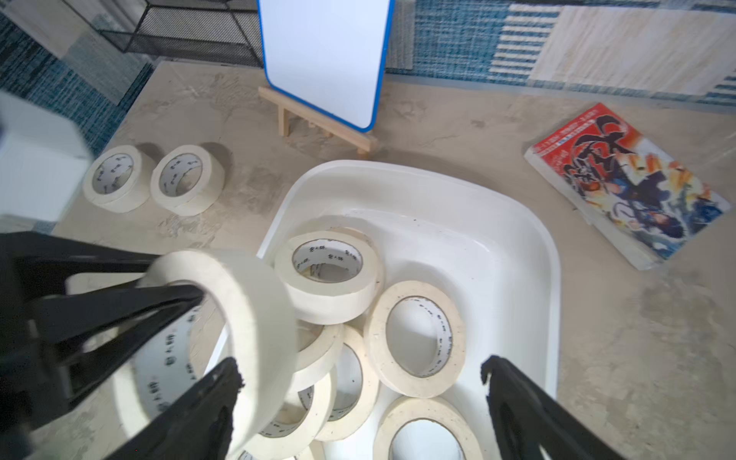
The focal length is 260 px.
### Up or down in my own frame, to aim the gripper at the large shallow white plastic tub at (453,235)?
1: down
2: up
1: down

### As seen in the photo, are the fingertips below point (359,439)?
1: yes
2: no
2: no

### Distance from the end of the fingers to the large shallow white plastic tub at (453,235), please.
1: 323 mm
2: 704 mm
1: 323 mm

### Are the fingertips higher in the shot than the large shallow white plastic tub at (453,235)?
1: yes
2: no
2: no

